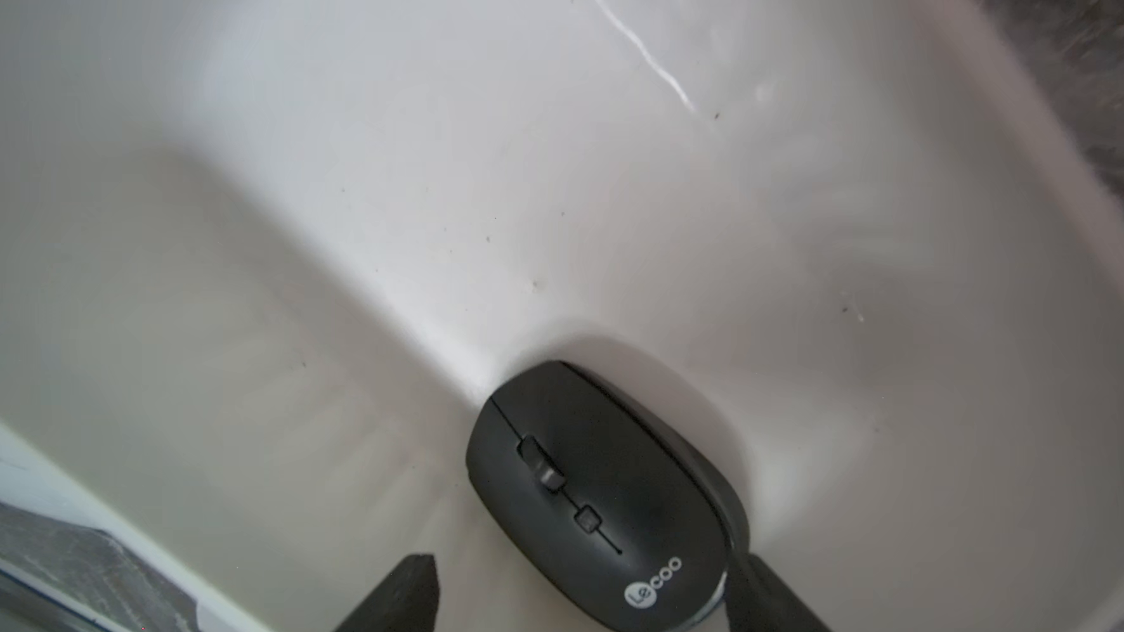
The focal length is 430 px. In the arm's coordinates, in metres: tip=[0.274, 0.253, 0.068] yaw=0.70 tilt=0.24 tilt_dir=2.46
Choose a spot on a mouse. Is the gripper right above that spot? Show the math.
Mouse: at (594, 505)
Where the gripper would land: (592, 489)
Offset right in the picture ≈ 0.000 m
Offset up in the picture ≈ -0.004 m
Picture right, in the arm's axes = (cos(yaw), sin(yaw)) = (cos(0.70), sin(0.70)) = (0.765, 0.644)
Picture up, in the arm's axes = (-sin(yaw), cos(yaw)) = (-0.644, 0.765)
Move = offset right * picture right + offset up * picture up = 0.000 * (0.765, 0.644) + (-0.004) * (-0.644, 0.765) = (0.003, -0.003) m
Goal = tip + move = (0.274, 0.253) + (0.003, -0.003) = (0.277, 0.250) m
Length of the move = sqrt(0.003^2 + (-0.003)^2) = 0.004 m
Lined up (within 0.02 m)? 0.004 < 0.02, so yes
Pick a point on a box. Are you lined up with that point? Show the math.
Box: at (331, 155)
Where the gripper would land: (592, 489)
Offset right in the picture ≈ -0.082 m
Offset up in the picture ≈ 0.090 m
Picture right, in the arm's axes = (cos(yaw), sin(yaw)) = (cos(0.70), sin(0.70)) = (0.765, 0.644)
Picture up, in the arm's axes = (-sin(yaw), cos(yaw)) = (-0.644, 0.765)
Move = offset right * picture right + offset up * picture up = -0.082 * (0.765, 0.644) + 0.090 * (-0.644, 0.765) = (-0.121, 0.016) m
Goal = tip + move = (0.274, 0.253) + (-0.121, 0.016) = (0.153, 0.269) m
Length of the move = sqrt((-0.121)^2 + 0.016^2) = 0.122 m
Lined up (within 0.02 m)? 0.122 >= 0.02, so no
